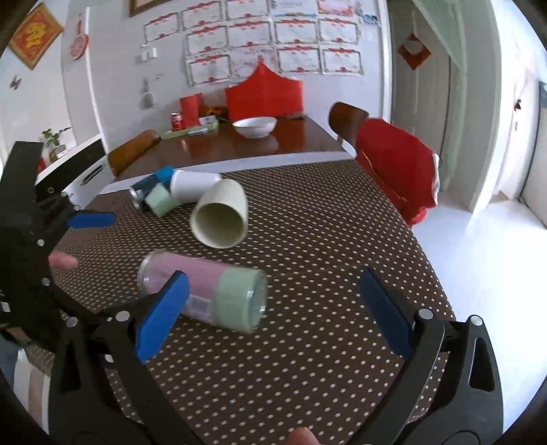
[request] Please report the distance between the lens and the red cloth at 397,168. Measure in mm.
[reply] Its depth is about 519mm.
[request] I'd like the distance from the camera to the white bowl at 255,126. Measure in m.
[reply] 0.74m from the camera.
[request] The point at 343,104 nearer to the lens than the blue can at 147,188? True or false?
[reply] false
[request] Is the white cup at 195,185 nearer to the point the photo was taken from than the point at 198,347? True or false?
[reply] false
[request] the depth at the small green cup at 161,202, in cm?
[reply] 37cm or so.
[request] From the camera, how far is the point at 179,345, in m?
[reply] Estimated at 0.19m.
